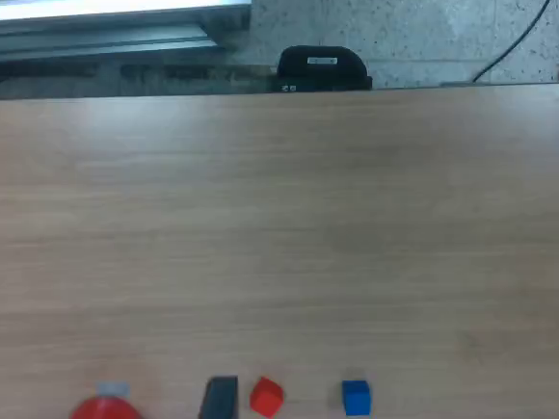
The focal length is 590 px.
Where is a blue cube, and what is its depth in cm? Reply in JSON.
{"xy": [356, 390], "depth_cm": 61.4}
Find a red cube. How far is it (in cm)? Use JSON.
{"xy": [268, 394], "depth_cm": 60.2}
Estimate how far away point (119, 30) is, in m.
1.08
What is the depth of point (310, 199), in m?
0.59
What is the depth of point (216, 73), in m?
1.28
